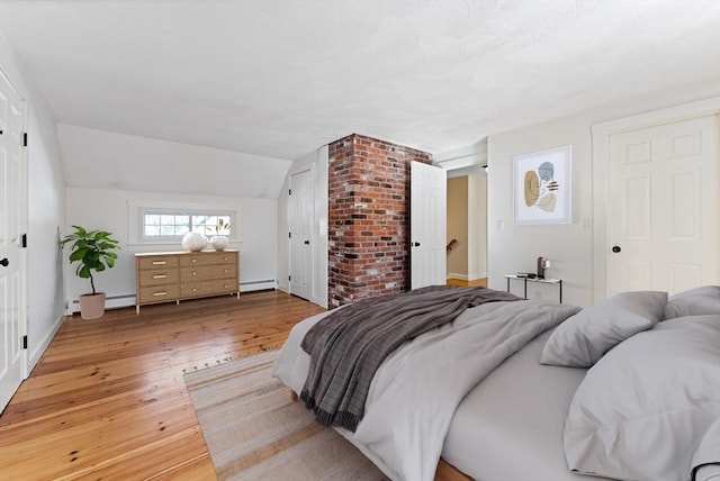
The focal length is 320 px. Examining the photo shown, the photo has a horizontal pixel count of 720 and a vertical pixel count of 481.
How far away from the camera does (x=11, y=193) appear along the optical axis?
211cm

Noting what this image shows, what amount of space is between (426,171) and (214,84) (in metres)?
2.84

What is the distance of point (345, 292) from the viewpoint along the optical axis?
4047 mm

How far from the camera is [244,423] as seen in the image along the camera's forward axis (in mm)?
1812

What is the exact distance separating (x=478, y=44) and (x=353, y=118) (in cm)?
158

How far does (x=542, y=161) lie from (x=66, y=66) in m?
4.38

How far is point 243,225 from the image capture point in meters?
5.50

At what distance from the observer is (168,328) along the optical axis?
351cm

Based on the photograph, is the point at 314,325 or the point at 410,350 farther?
the point at 314,325

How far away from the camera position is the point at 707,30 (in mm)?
1980

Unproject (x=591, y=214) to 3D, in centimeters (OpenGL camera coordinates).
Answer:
(233, 27, -322)

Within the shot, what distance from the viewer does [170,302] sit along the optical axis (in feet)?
15.3

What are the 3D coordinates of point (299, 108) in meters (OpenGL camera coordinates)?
(-0.59, 1.30, -3.13)

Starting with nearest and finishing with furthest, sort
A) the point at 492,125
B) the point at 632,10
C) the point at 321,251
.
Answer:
the point at 632,10, the point at 492,125, the point at 321,251

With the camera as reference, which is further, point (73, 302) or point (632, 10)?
point (73, 302)

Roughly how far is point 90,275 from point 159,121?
2.01 m

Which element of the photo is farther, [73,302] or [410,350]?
[73,302]

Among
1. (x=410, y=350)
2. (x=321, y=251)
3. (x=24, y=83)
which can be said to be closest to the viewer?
(x=410, y=350)

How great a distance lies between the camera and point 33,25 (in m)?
1.90

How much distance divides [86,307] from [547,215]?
5.48 meters

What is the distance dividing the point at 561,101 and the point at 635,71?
0.58m

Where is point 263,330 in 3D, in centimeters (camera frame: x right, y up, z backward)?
(-104, -98, -345)

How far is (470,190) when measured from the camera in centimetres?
669
